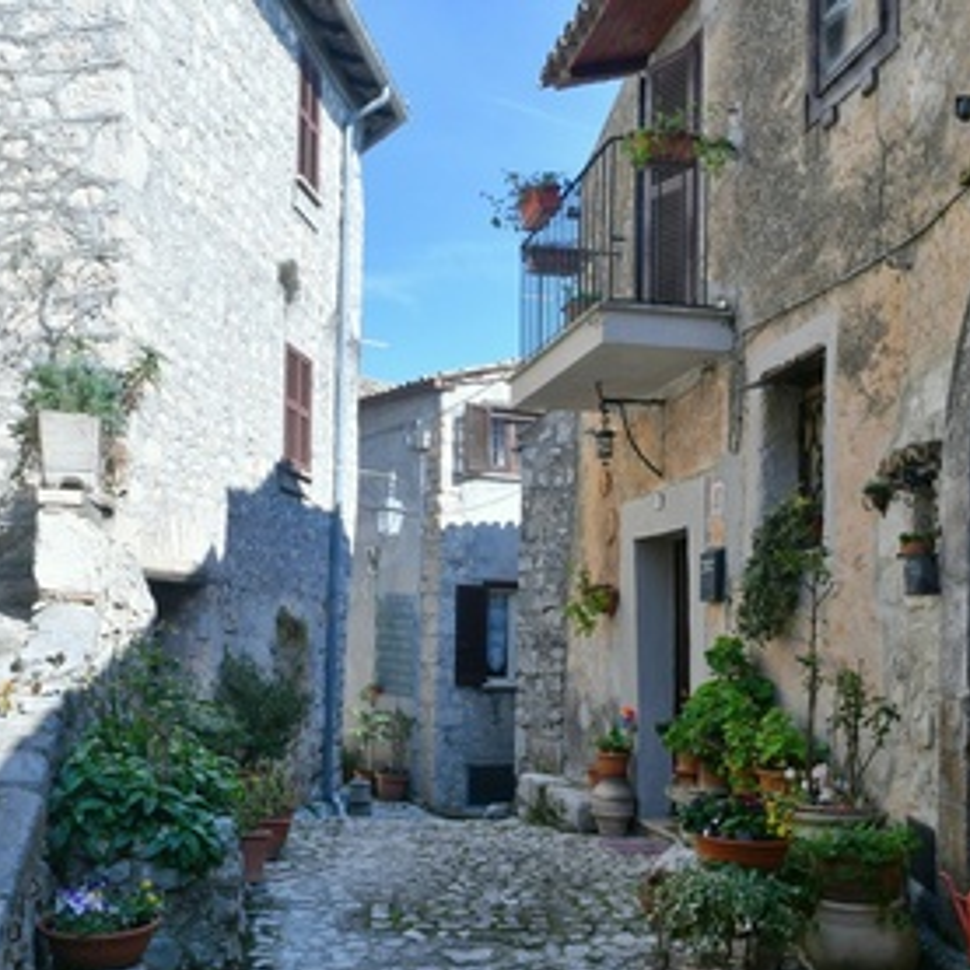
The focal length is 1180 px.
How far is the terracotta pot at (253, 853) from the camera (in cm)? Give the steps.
Endpoints: (258, 828), (250, 883)
True size ≈ 29.9 cm
Size in pixels = √((258 − 250)² + (883 − 828)²) = 56 px
Depth = focal length × true size ÷ size in pixels = 1180 × 29.9 ÷ 56 = 630.0 cm
